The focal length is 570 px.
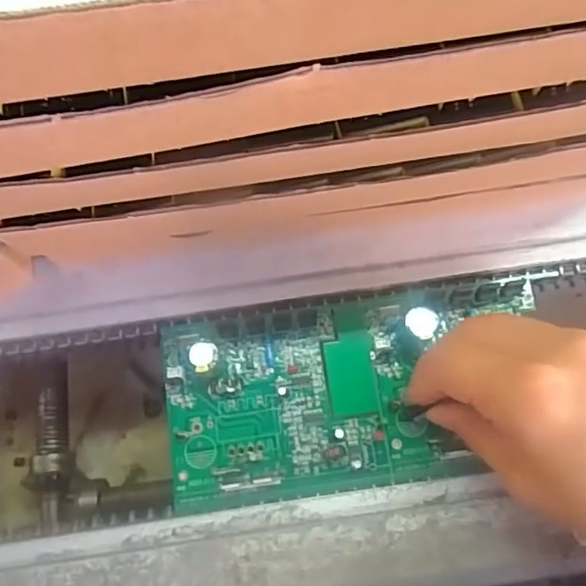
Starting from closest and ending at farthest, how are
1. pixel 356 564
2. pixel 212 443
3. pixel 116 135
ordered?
pixel 116 135, pixel 356 564, pixel 212 443

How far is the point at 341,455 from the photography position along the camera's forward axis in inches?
11.61

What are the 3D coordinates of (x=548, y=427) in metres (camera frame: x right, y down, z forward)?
(0.089, 0.047, 0.199)

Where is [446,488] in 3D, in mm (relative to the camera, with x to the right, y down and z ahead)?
(76, 97, 282)

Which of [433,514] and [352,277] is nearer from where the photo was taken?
[433,514]

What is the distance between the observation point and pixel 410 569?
0.874 feet

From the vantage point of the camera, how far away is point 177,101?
0.177 metres

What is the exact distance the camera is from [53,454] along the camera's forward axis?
36.4 centimetres

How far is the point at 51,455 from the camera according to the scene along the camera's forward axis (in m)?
0.362

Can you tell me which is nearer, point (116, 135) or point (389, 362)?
point (116, 135)

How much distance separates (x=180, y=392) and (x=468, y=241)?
17.7 cm

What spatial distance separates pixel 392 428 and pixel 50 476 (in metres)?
0.213

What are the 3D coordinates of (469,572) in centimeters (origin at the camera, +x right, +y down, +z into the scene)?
(8.3, 13.0, 26.6)

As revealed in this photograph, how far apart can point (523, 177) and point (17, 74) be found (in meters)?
0.235

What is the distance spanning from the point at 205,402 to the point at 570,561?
191mm

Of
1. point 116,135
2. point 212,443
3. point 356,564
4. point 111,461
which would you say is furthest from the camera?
point 111,461

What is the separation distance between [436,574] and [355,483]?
0.055 meters

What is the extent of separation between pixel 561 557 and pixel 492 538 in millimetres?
31

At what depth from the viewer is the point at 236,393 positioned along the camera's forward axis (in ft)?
1.000

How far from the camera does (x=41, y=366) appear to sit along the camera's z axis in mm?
406

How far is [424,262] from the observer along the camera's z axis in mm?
312

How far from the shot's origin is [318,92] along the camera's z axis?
187 millimetres

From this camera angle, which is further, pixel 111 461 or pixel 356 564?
pixel 111 461
